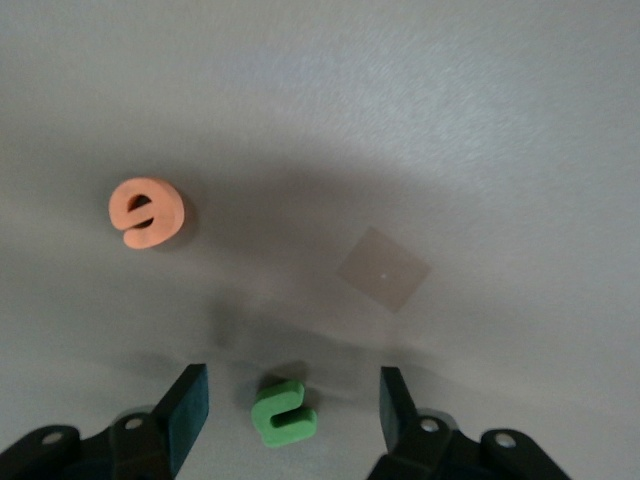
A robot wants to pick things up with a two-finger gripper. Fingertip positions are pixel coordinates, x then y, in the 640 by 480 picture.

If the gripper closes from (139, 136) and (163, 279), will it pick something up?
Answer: Yes

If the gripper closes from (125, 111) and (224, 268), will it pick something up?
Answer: No

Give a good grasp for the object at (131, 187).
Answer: [[129, 149], [171, 267]]

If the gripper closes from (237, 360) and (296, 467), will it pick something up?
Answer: Yes

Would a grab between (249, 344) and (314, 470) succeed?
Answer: Yes

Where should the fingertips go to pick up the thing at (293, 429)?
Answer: [[260, 347], [303, 468]]

